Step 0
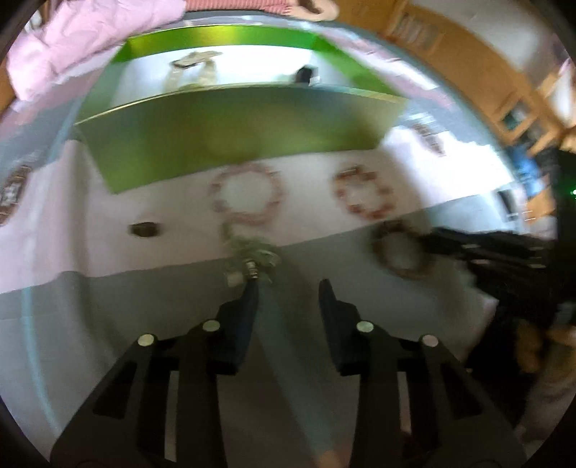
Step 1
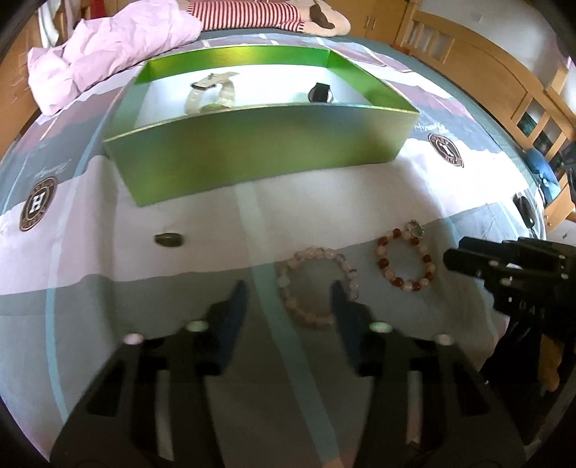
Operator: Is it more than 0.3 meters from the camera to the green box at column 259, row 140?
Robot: no
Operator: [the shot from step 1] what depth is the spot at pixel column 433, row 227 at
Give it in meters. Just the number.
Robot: 0.193
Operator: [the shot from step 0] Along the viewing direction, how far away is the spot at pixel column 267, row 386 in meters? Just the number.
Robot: 0.104
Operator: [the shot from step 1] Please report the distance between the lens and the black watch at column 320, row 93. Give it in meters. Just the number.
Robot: 0.226
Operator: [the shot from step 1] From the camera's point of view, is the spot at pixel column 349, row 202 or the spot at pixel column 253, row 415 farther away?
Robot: spot at pixel column 349, row 202
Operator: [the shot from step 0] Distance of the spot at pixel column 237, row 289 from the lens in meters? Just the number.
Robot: 0.128
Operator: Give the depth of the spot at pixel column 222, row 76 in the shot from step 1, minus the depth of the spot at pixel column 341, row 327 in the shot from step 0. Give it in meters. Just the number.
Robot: 0.104
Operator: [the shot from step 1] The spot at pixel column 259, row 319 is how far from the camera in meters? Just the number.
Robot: 0.129
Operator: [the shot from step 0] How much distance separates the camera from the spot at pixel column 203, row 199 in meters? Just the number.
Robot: 0.149
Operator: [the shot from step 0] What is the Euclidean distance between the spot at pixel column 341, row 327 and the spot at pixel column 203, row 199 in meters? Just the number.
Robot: 0.122
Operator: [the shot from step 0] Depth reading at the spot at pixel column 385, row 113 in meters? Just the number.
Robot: 0.177
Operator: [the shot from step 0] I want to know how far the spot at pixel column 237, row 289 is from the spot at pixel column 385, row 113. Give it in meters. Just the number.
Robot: 0.198
